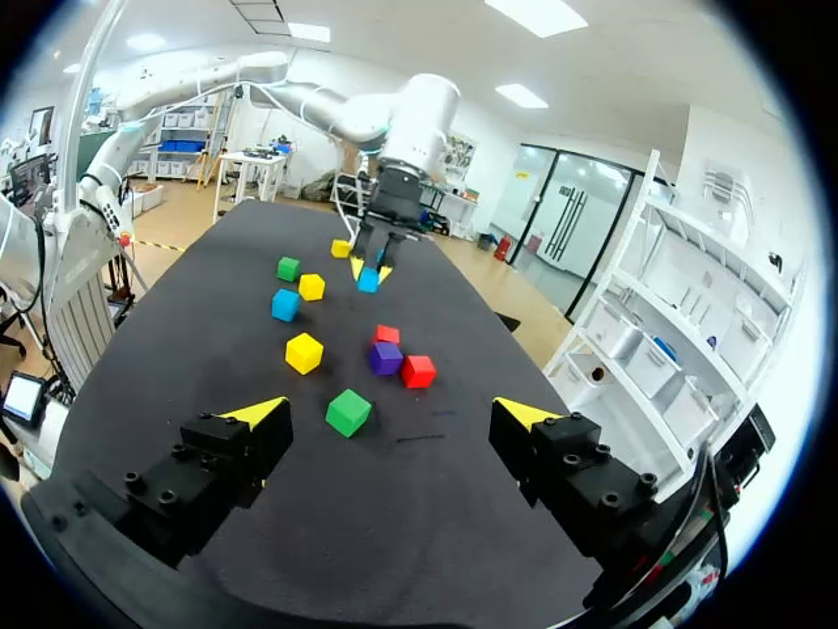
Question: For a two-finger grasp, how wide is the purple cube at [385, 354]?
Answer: Approx. 4.1 cm.

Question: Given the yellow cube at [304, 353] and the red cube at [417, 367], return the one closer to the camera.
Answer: The yellow cube.

